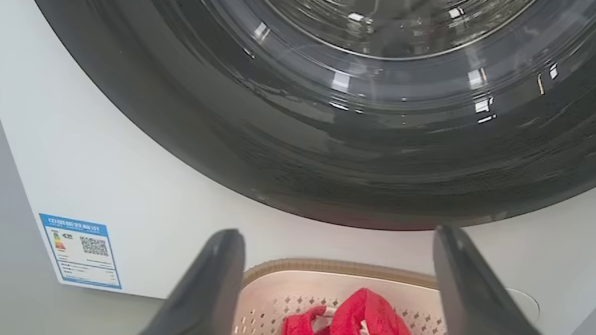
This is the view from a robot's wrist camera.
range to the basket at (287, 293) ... 520 millimetres.
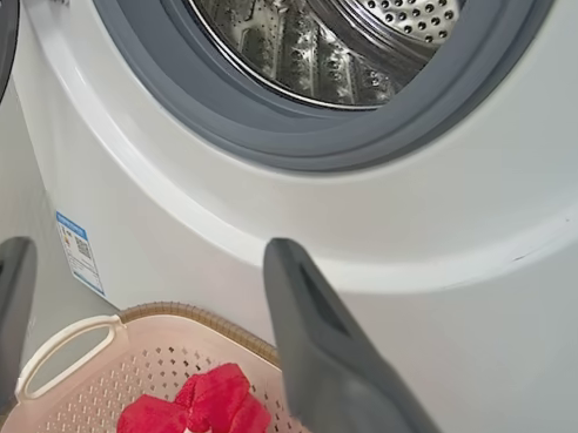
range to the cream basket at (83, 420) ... 525 millimetres.
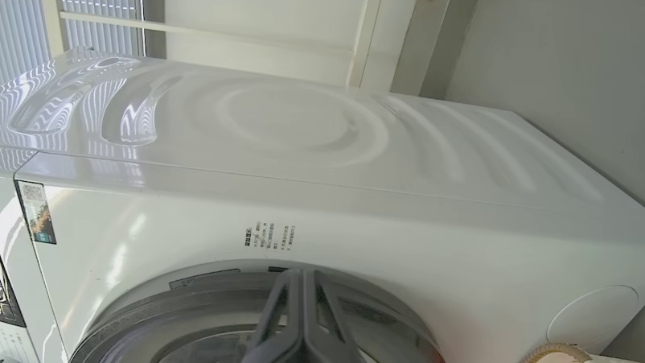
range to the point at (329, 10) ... 1322 millimetres.
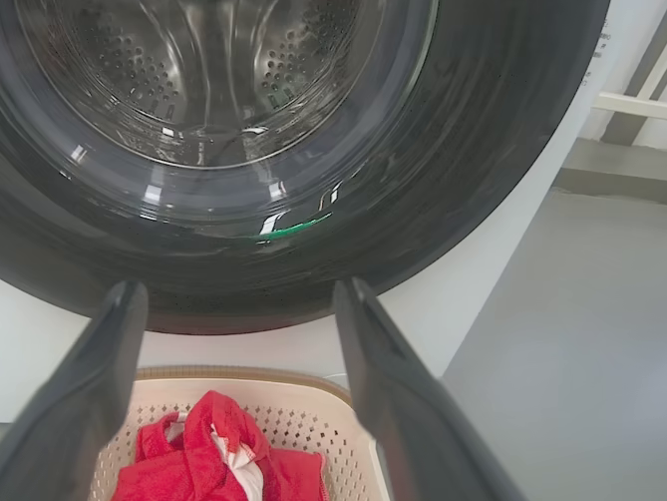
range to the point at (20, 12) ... 309 millimetres.
